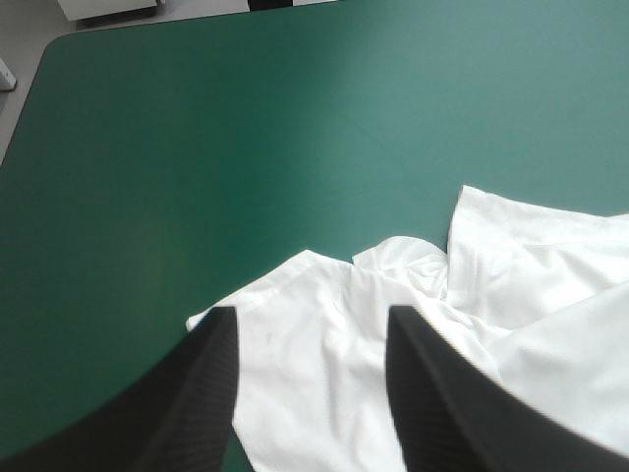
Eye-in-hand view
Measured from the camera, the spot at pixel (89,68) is 0.612 m away.
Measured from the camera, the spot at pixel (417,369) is 0.091 m away.
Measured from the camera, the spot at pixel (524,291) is 0.383 m away.
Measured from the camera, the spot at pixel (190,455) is 0.078 m away.
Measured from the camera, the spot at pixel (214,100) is 0.556 m away.
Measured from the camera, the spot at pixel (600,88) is 0.503 m away.
